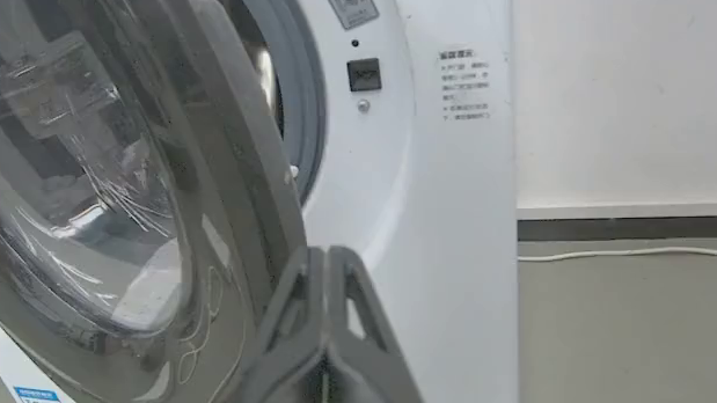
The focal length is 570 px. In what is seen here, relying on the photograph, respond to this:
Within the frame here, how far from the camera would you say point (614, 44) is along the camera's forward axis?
0.85 m

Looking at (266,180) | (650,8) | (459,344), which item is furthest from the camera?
(650,8)

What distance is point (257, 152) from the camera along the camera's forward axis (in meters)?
0.22

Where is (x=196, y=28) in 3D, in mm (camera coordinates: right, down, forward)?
(-56, -60, 196)

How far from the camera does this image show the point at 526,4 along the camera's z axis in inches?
33.26

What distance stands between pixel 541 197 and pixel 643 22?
0.30 m

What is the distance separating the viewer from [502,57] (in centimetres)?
35.7

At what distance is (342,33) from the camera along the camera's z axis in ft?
1.28

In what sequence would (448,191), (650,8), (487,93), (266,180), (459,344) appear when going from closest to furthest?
(266,180) → (487,93) → (448,191) → (459,344) → (650,8)

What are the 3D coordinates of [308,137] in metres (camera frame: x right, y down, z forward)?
(-0.038, -0.048, 0.431)

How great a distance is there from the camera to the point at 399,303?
466mm

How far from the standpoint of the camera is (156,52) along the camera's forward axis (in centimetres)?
19.5

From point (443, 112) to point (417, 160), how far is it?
3.9cm

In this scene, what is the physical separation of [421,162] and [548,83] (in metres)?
0.57

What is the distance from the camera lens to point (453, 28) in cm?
35.5

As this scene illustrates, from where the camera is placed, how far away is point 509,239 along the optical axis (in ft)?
1.36

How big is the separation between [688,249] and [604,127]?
0.24m

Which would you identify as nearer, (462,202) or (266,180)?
(266,180)

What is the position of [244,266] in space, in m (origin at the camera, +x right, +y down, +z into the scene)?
(-0.047, 0.027, 0.232)

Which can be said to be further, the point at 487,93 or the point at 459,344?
the point at 459,344

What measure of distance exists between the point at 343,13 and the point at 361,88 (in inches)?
2.03

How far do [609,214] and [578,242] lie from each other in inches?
2.75

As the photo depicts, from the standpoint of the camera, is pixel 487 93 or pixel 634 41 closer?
pixel 487 93
